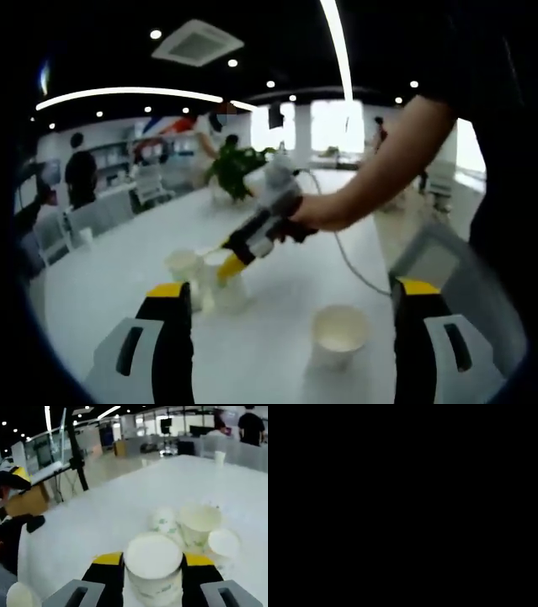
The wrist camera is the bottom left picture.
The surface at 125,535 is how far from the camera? 0.299 meters, roughly.
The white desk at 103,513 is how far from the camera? 0.395 meters, roughly.
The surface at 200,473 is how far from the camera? 0.551 meters, roughly.
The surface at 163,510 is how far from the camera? 0.248 meters, roughly.
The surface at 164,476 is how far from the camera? 0.574 meters, roughly.
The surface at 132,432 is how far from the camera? 4.810 meters, roughly.
